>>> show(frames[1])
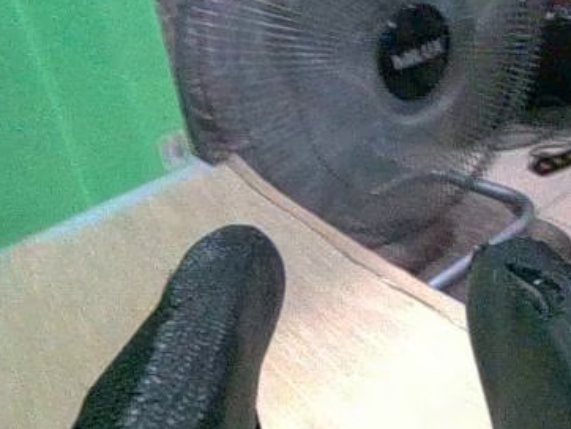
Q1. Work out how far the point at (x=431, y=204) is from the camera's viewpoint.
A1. 29.0 inches

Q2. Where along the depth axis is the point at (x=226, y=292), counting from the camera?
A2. 3.0 inches

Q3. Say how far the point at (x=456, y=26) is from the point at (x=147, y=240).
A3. 14.8 inches

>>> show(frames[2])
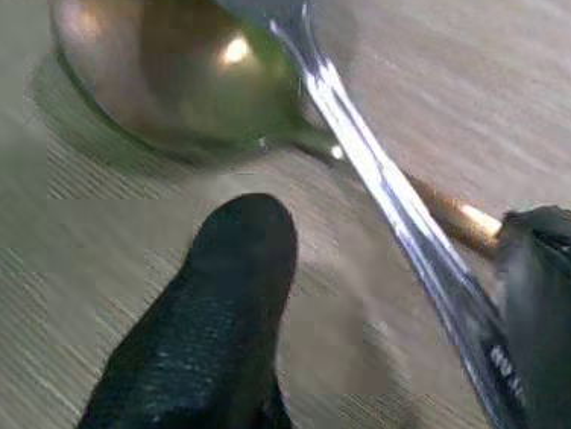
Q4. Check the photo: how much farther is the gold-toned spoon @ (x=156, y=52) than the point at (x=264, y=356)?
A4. 2.5 inches

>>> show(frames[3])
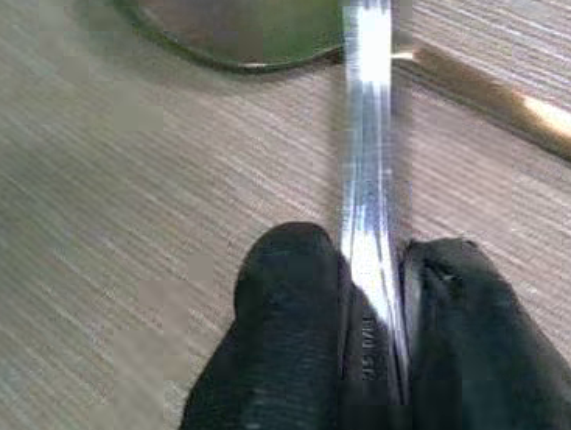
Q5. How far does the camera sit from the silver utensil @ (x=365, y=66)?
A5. 4.6 inches

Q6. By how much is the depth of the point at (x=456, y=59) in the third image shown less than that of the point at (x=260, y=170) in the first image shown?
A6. 17.2 inches

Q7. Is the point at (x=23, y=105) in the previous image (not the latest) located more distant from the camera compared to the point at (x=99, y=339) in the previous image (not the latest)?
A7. Yes

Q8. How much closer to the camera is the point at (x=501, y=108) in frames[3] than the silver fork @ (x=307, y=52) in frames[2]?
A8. 0.9 inches

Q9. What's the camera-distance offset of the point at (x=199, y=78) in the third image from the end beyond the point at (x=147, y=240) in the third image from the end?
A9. 4.6 inches

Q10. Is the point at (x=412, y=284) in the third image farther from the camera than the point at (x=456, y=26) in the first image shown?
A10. No

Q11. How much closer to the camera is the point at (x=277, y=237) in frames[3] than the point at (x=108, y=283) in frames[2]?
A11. 1.2 inches

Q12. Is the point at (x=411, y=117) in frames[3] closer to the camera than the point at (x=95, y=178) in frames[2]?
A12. Yes

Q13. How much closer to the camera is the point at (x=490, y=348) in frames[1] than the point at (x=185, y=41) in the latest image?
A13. 1.6 inches

